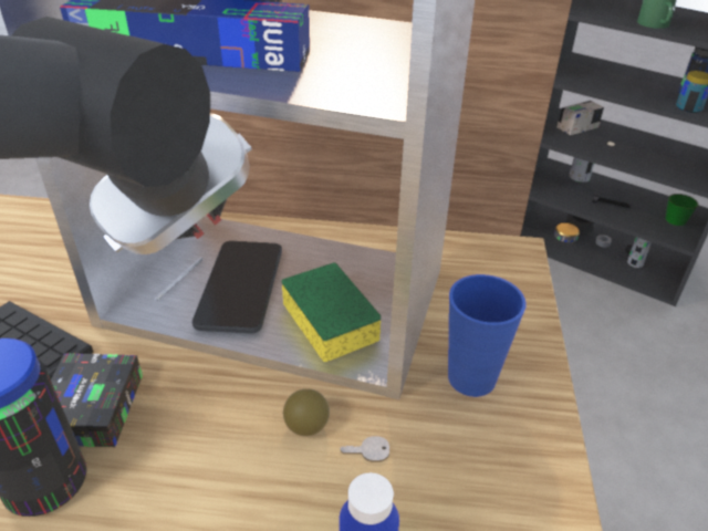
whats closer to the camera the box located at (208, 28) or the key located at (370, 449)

box

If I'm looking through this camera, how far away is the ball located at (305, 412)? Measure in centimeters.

55.8

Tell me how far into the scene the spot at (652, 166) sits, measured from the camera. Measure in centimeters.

192.2

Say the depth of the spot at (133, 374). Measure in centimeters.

61.2

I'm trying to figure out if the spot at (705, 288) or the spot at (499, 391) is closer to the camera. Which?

spot at (499, 391)

